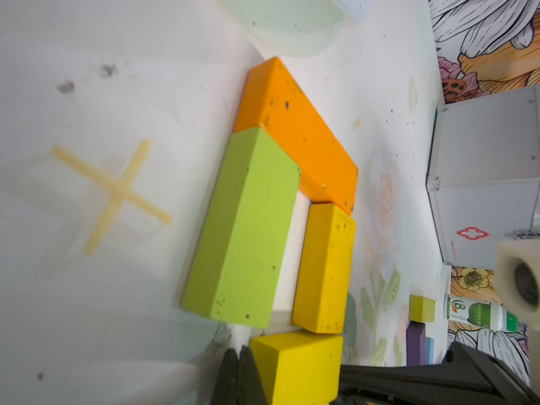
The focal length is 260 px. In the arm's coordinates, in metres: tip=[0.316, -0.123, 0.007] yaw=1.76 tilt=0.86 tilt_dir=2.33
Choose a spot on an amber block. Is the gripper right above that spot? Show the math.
Amber block: pixel (324, 267)
Spot straight below the gripper: (233, 359)
Error right in the image ≈ 0.048 m
Error up in the image ≈ 0.027 m
Image right, in the arm's axes = (cos(yaw), sin(yaw)) = (cos(1.76), sin(1.76)) = (-0.188, 0.982)
Image up, in the arm's axes = (-sin(yaw), cos(yaw)) = (-0.982, -0.188)
Move = error right × image right + error up × image up = 0.048 × (-0.188, 0.982) + 0.027 × (-0.982, -0.188) = (-0.036, 0.042) m
Target = tip + move = (0.316, -0.123) + (-0.036, 0.042) = (0.280, -0.081) m
Length of the move = √((-0.036)² + 0.042²) = 0.055 m
Lined up (within 0.02 m)? 0.055 ≥ 0.02, so no
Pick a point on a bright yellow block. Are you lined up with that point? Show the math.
Bright yellow block: pixel (299, 374)
Spot straight below the gripper: (233, 359)
Error right in the image ≈ 0.023 m
Error up in the image ≈ -0.009 m
Image right, in the arm's axes = (cos(yaw), sin(yaw)) = (cos(1.76), sin(1.76)) = (-0.188, 0.982)
Image up, in the arm's axes = (-sin(yaw), cos(yaw)) = (-0.982, -0.188)
Move = error right × image right + error up × image up = 0.023 × (-0.188, 0.982) + (-0.009) × (-0.982, -0.188) = (0.005, 0.024) m
Target = tip + move = (0.316, -0.123) + (0.005, 0.024) = (0.321, -0.099) m
Length of the move = √(0.005² + 0.024²) = 0.025 m
Lined up (within 0.02 m)? 0.025 ≥ 0.02, so no
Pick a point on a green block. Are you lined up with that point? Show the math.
Green block: pixel (245, 228)
Spot straight below the gripper: (233, 359)
Error right in the image ≈ -0.006 m (measured parallel to the ground, though from here the point appears right of the landing spot)
Error up in the image ≈ 0.049 m
Image right, in the arm's axes = (cos(yaw), sin(yaw)) = (cos(1.76), sin(1.76)) = (-0.188, 0.982)
Image up, in the arm's axes = (-sin(yaw), cos(yaw)) = (-0.982, -0.188)
Move = error right × image right + error up × image up = -0.006 × (-0.188, 0.982) + 0.049 × (-0.982, -0.188) = (-0.047, -0.015) m
Target = tip + move = (0.316, -0.123) + (-0.047, -0.015) = (0.269, -0.138) m
Length of the move = √((-0.047)² + (-0.015)²) = 0.049 m
Lined up (within 0.02 m)? 0.049 ≥ 0.02, so no
